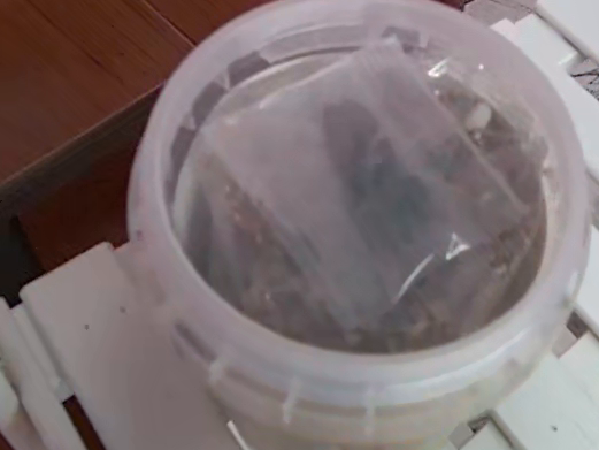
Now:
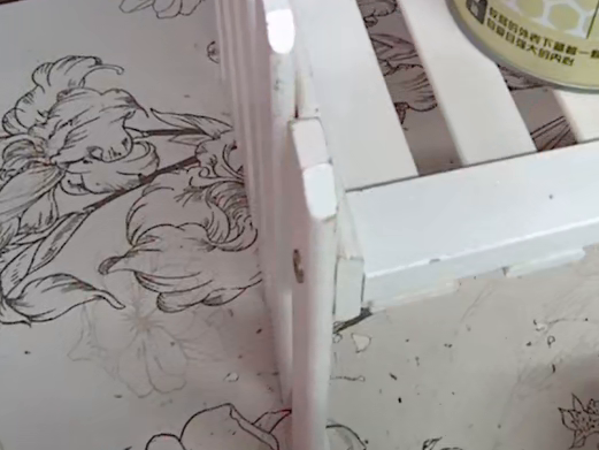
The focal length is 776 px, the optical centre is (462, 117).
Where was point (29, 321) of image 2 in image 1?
out of view
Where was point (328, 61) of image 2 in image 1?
out of view
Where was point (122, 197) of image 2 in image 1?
out of view
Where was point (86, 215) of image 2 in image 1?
out of view
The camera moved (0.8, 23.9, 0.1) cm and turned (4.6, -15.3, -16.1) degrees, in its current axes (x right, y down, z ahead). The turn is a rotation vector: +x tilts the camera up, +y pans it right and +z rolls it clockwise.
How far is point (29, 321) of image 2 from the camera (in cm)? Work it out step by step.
Same point in image 1: out of view, so can't triangulate
Estimated depth ≈ 28.1 cm
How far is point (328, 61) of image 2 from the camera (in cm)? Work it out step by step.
Same point in image 1: out of view, so can't triangulate
Estimated depth ≈ 20.1 cm
